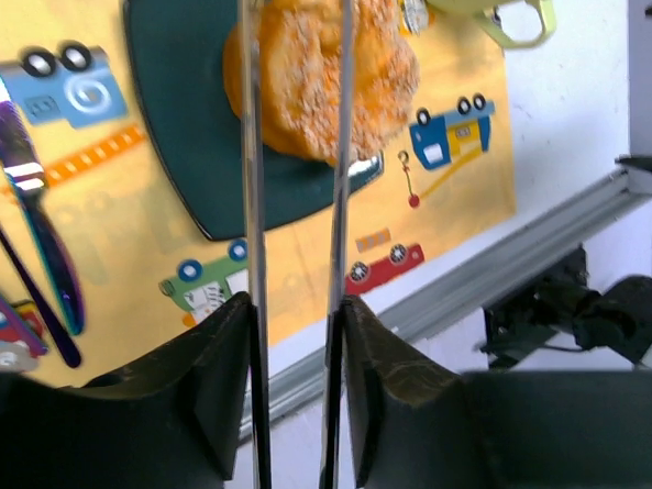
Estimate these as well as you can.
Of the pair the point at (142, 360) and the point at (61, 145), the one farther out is the point at (61, 145).
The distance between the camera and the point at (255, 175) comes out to 323 millimetres.
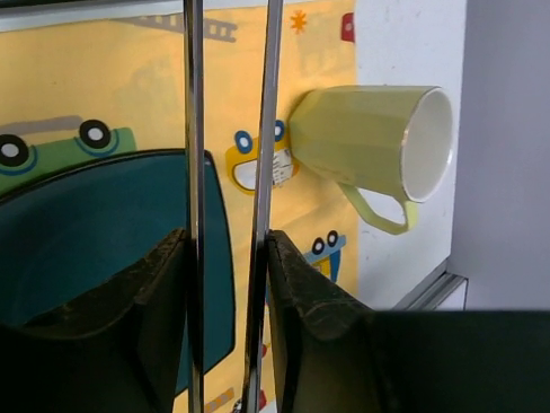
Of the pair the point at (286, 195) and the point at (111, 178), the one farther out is the point at (286, 195).
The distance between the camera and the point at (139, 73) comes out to 261 millimetres.
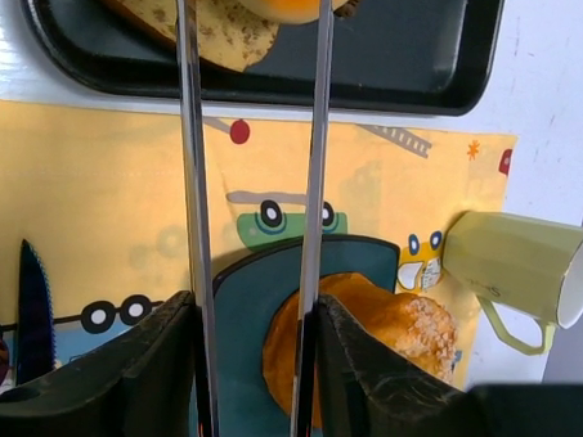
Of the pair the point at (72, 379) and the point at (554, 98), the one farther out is the point at (554, 98).
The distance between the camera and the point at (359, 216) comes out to 378 millimetres.
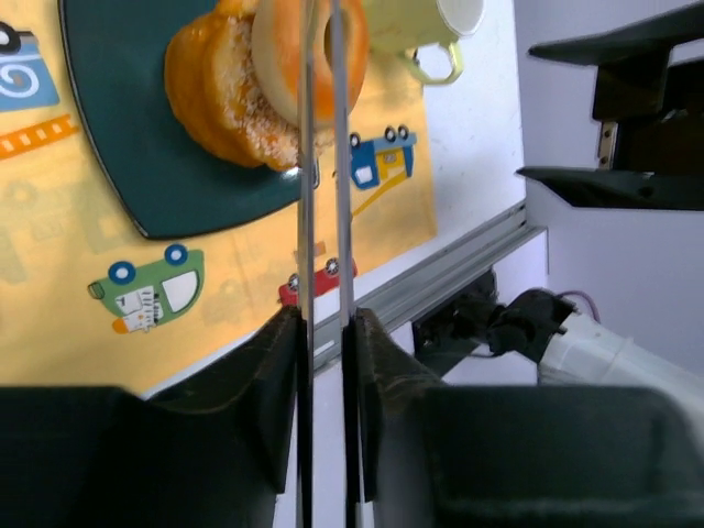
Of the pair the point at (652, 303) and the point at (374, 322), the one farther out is the point at (652, 303).
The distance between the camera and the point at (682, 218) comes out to 641 millimetres.
